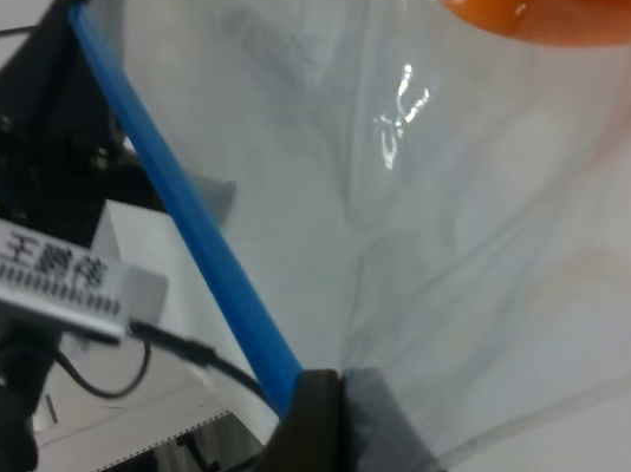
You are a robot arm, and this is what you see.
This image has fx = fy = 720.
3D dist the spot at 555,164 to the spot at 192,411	125.7cm
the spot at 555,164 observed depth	23.7cm
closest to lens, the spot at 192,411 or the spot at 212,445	The spot at 192,411
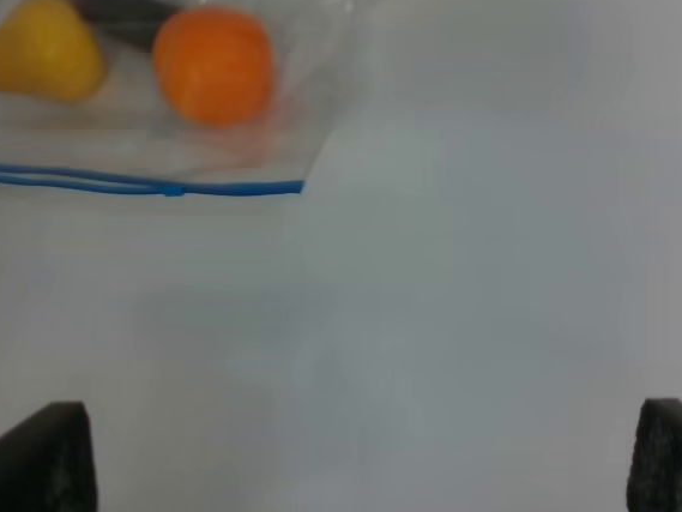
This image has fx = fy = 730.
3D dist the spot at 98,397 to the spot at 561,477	27.6cm
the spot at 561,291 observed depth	42.1cm
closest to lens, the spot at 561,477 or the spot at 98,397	The spot at 561,477
